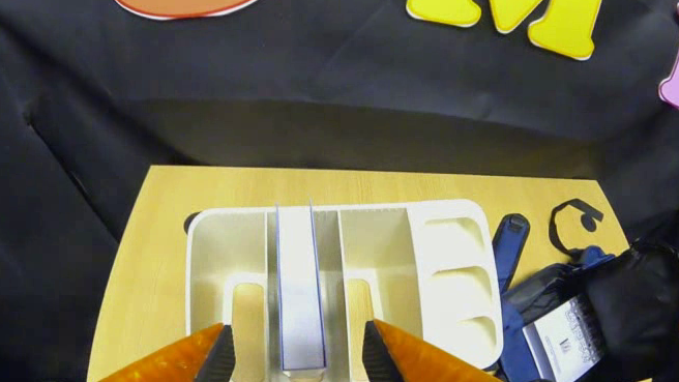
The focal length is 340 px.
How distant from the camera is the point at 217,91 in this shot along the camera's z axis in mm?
490

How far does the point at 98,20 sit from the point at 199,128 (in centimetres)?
29.6

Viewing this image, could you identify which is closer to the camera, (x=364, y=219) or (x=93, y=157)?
(x=364, y=219)

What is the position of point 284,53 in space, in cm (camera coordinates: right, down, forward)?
(-7.8, -23.4, 44.6)

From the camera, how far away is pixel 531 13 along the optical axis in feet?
1.210

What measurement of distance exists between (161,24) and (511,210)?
29.85 inches

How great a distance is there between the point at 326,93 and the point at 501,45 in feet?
0.992

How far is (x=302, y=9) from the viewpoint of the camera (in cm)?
38.9

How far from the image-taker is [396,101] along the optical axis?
0.518 m

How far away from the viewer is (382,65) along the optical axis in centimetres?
46.7

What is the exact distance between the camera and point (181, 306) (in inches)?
16.33

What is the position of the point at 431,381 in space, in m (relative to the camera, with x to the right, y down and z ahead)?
(0.033, 0.072, 0.090)

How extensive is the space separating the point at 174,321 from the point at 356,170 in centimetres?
45.9

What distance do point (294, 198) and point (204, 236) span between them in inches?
10.02

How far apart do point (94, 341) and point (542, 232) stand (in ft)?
2.810

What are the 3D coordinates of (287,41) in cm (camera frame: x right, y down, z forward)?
(-7.1, -24.8, 43.1)

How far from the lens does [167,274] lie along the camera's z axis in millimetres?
445

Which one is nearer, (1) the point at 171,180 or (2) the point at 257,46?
(2) the point at 257,46

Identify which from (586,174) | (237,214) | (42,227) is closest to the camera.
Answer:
(237,214)

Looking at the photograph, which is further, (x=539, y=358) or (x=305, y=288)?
(x=539, y=358)

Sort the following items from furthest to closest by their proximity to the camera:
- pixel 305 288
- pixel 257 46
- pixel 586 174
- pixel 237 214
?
pixel 586 174, pixel 257 46, pixel 237 214, pixel 305 288

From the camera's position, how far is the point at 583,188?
28.45 inches

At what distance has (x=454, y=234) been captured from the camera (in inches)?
14.71
